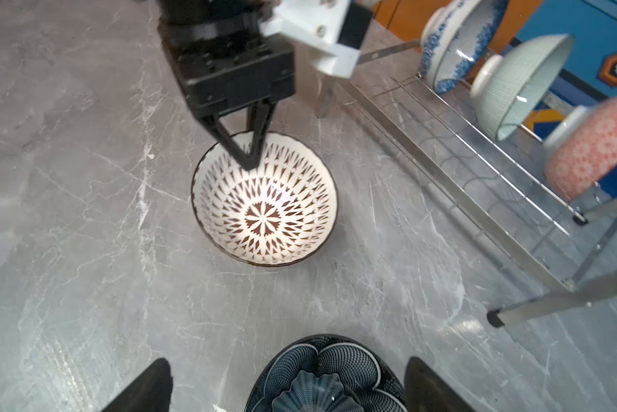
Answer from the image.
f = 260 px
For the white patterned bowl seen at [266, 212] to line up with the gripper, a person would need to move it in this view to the right.
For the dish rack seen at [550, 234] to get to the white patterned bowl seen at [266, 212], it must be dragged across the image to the left.
